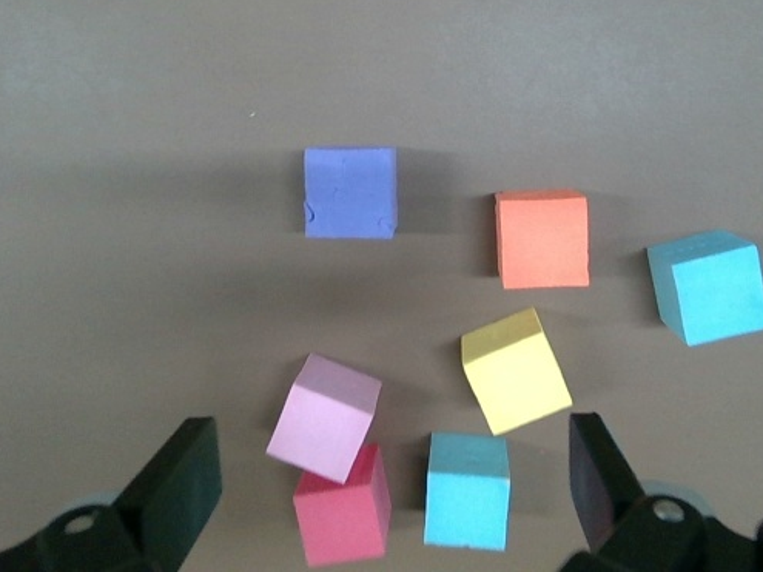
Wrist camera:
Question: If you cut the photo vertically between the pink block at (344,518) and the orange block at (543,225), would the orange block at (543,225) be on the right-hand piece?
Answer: yes

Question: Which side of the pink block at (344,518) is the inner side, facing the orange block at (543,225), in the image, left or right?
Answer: right

